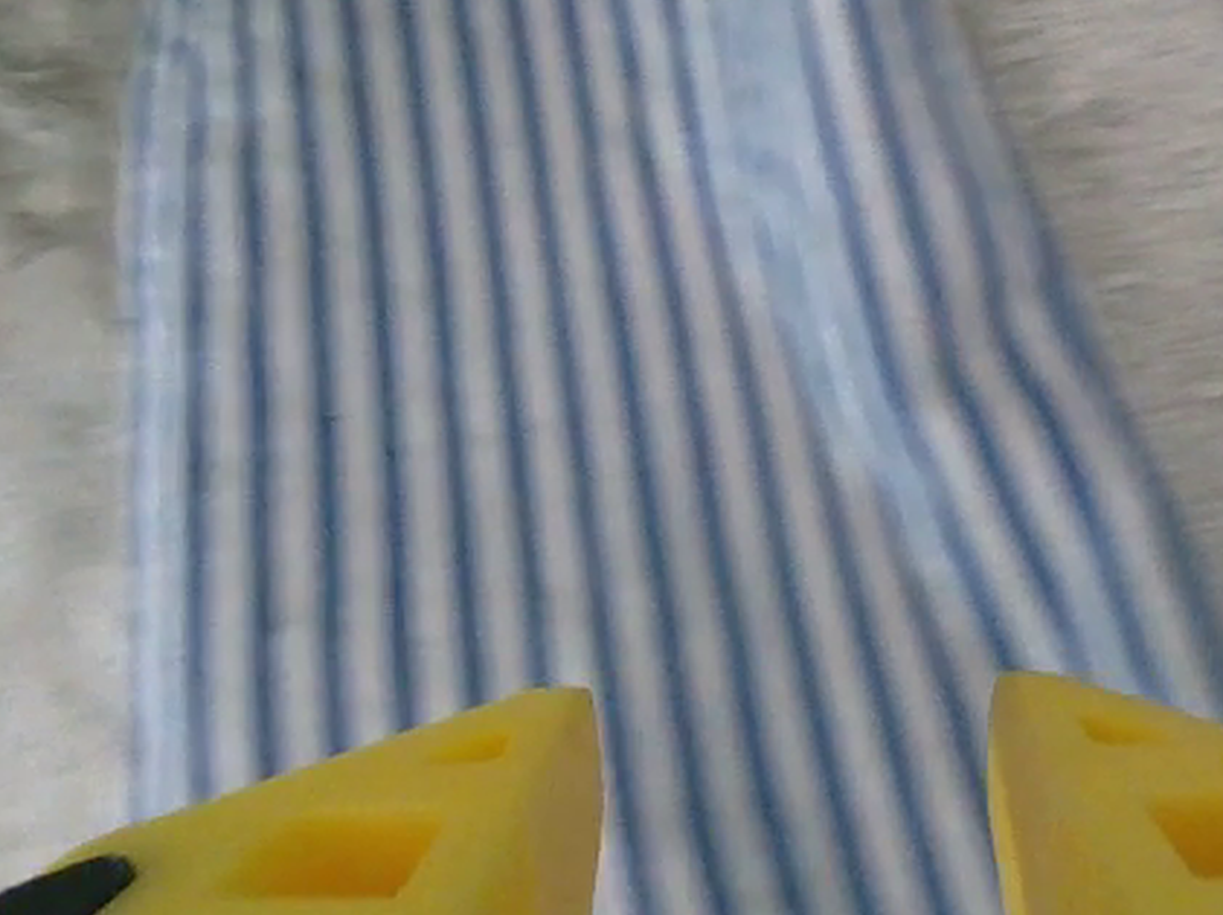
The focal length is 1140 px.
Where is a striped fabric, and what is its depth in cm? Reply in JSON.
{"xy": [614, 332], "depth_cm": 20.6}
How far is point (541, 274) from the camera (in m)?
0.213
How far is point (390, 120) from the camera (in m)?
0.231
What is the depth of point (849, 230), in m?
0.192
